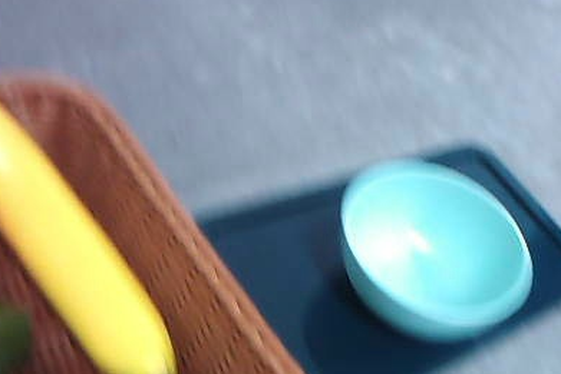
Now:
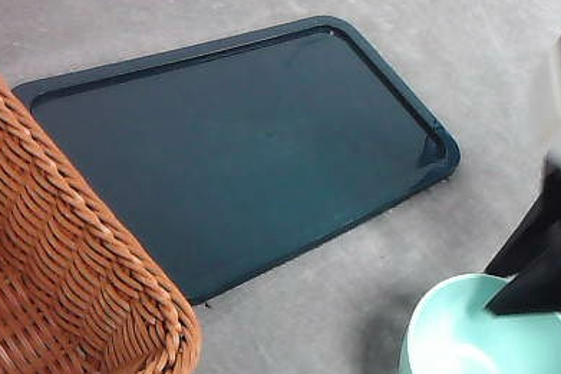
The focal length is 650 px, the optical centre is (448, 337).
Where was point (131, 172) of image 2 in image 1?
[291, 292]
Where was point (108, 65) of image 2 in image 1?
[276, 191]
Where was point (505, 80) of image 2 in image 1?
out of view
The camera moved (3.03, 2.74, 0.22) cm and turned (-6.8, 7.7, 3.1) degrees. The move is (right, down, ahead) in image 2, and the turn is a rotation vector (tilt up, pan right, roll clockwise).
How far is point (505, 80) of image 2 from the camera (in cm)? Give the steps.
Match in image 1: out of view, so can't triangulate
Estimated depth ≈ 59.4 cm
